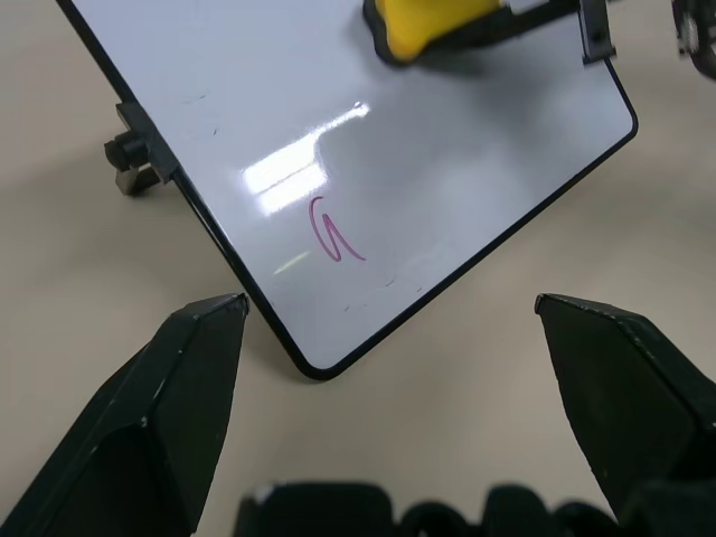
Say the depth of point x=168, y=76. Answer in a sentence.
The depth is 176 millimeters.
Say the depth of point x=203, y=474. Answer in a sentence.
The depth is 73 millimeters.
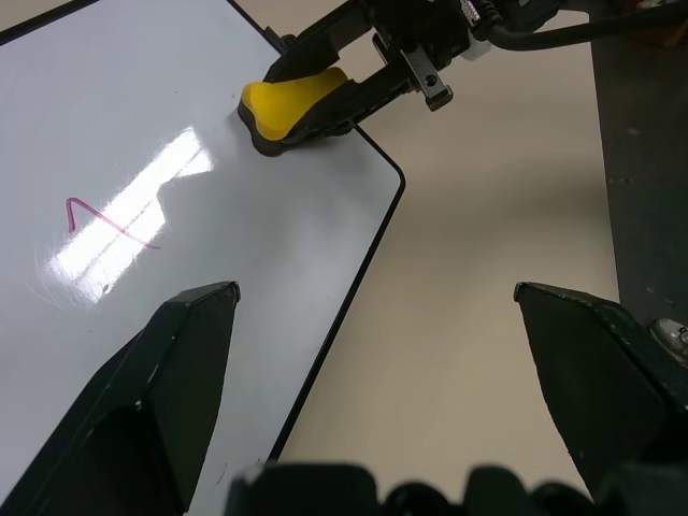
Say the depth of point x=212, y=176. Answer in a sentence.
The depth is 208 millimeters.
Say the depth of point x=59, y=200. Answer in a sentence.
The depth is 163 millimeters.
